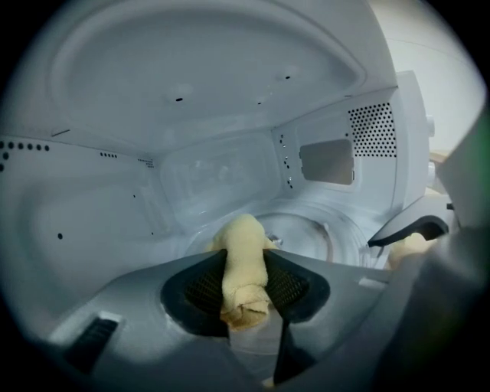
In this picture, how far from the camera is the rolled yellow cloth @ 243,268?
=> 8.4 cm
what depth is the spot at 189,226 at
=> 23.5 cm
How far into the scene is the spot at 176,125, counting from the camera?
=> 12.9 cm
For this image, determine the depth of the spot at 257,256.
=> 9.1 cm
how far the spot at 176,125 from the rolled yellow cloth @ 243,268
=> 18.5 cm
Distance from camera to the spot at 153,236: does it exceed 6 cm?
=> yes
